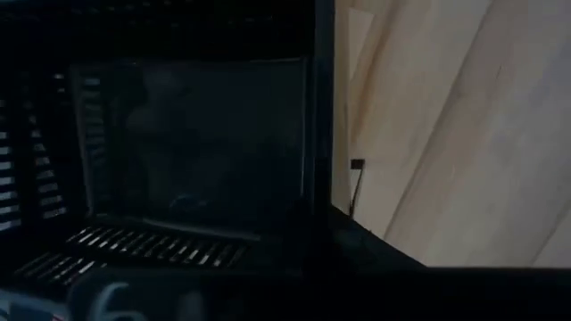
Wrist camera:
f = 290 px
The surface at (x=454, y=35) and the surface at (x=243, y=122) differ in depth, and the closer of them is the surface at (x=243, y=122).
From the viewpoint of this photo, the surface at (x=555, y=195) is 28.2 cm away.
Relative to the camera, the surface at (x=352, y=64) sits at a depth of 30.5 cm.
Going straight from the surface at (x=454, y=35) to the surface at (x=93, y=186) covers 37.1 cm.
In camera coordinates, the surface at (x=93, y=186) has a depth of 26.9 cm.
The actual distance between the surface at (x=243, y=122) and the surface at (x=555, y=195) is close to 31.1 cm.
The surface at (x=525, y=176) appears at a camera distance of 28.5 cm.
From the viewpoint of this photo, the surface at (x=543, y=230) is 29.1 cm away.
